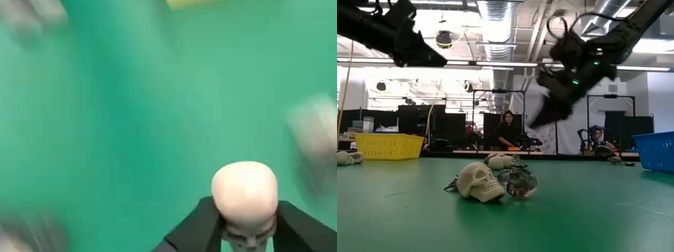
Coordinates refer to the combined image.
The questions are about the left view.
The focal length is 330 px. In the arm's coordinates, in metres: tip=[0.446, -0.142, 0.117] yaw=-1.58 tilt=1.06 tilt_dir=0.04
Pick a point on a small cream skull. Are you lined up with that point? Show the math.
Small cream skull: pixel (245, 202)
Spot straight below the gripper: (249, 213)
Error right in the picture ≈ -0.002 m
Error up in the picture ≈ -0.007 m, after correcting for the viewing angle (in raw pixels, the point is above the landing spot)
Picture right, in the arm's axes = (cos(yaw), sin(yaw)) = (cos(-1.58), sin(-1.58)) = (-0.009, -1.000)
Picture up, in the arm's axes = (-sin(yaw), cos(yaw)) = (1.000, -0.009)
Move = error right * picture right + error up * picture up = -0.002 * (-0.009, -1.000) + (-0.007) * (1.000, -0.009) = (-0.007, 0.002) m
Goal = tip + move = (0.446, -0.142) + (-0.007, 0.002) = (0.439, -0.140) m
Distance to move = sqrt((-0.007)^2 + 0.002^2) = 0.007 m
Lined up (within 0.02 m)? 0.007 < 0.02, so yes
